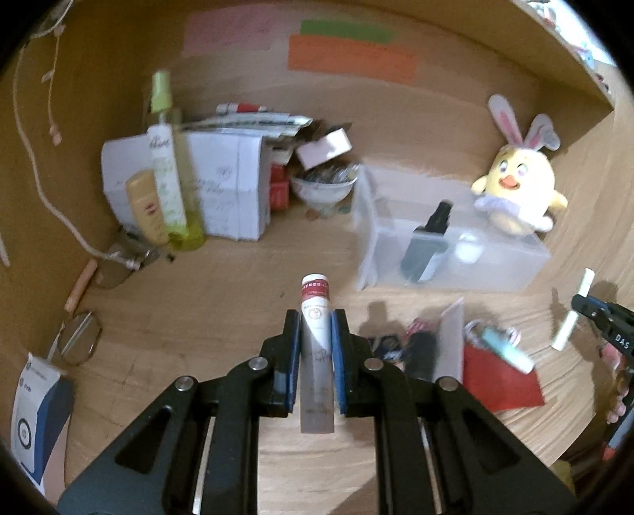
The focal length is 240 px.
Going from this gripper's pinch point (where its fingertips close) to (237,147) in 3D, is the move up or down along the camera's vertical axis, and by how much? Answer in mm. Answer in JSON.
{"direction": "up", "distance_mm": 146}

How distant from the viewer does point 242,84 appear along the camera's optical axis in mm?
298

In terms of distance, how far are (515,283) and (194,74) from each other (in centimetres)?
56.1

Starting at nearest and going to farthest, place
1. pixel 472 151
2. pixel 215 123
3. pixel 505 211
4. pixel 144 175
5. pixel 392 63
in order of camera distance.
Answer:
1. pixel 144 175
2. pixel 215 123
3. pixel 392 63
4. pixel 505 211
5. pixel 472 151

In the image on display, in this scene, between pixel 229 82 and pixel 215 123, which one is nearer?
pixel 215 123

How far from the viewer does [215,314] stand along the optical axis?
0.693 feet

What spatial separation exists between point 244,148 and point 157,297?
180mm

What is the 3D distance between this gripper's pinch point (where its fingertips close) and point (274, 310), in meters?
0.101

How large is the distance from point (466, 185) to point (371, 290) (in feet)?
1.205

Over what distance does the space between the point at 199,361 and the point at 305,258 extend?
0.161 m

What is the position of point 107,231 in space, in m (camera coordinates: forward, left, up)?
(0.252, 0.299, 0.036)

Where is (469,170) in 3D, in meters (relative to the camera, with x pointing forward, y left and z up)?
(0.409, -0.315, 0.178)

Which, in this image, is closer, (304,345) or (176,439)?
(176,439)

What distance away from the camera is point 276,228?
1.058ft

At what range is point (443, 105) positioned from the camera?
1.077ft

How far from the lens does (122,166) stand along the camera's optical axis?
0.210m

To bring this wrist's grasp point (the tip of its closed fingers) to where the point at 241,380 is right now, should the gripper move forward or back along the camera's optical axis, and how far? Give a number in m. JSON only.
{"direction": "back", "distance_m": 0.063}

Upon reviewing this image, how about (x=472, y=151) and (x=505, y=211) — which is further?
(x=472, y=151)

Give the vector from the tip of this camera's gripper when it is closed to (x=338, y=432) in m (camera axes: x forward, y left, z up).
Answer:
(0.009, -0.016, -0.090)

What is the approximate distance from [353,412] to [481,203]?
0.400 meters

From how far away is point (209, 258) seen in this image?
0.268m

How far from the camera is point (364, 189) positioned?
0.262 meters

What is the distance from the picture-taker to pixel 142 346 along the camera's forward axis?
6.68 inches

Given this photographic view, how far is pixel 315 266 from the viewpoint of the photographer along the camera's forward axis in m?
0.272

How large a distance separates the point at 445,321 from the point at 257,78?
41.3 centimetres

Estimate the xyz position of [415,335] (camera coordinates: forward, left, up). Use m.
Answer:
(0.182, -0.081, -0.066)

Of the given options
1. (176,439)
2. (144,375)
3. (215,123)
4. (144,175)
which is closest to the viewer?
(176,439)
